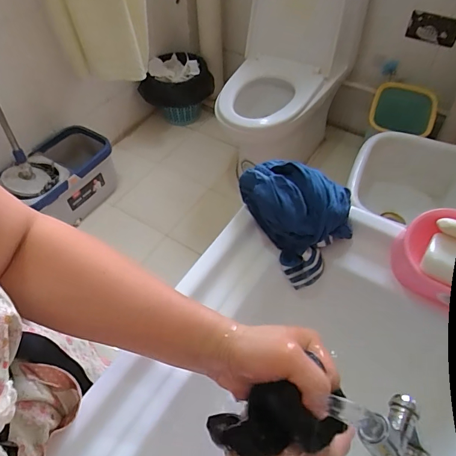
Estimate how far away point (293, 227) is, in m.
0.480
